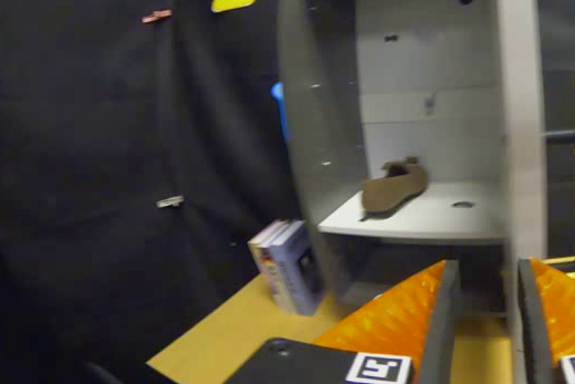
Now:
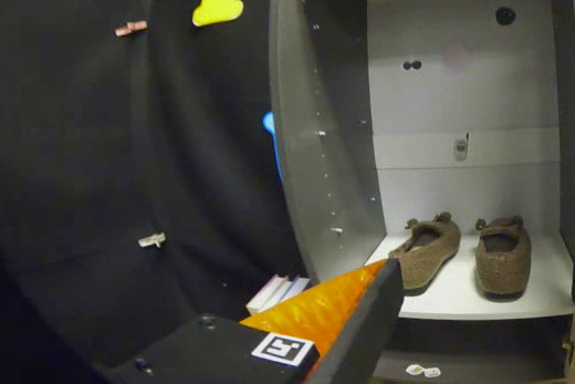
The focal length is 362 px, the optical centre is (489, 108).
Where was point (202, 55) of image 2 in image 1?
[221, 36]
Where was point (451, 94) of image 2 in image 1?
[422, 61]
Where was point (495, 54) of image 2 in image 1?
[458, 28]
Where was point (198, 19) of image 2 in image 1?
[217, 6]
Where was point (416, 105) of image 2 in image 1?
[394, 71]
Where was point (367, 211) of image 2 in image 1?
[354, 159]
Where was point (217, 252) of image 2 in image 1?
[225, 207]
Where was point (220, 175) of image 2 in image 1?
[234, 137]
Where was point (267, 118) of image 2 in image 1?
[275, 88]
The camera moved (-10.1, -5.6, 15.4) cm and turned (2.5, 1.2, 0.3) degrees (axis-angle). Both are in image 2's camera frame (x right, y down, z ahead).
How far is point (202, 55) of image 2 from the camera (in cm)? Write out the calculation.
Same point in image 1: (221, 36)
Lens distortion: too large to triangulate
Depth by eye ≈ 74.6 cm
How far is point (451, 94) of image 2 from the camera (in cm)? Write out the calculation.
Same point in image 1: (422, 61)
Lens distortion: too large to triangulate
Depth by eye ≈ 65.4 cm
